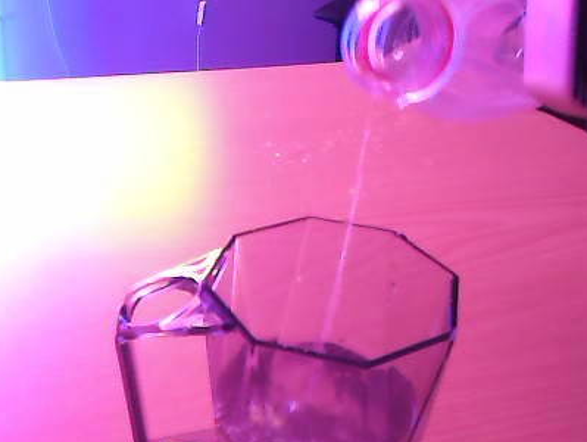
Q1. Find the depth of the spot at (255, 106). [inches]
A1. 25.1

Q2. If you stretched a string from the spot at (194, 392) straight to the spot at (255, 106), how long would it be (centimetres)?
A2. 38.3

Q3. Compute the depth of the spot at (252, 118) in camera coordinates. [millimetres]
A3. 615

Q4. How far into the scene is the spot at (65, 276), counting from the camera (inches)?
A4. 14.9

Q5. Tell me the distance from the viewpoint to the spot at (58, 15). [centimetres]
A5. 172.1

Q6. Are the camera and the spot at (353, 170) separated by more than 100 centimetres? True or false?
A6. False.

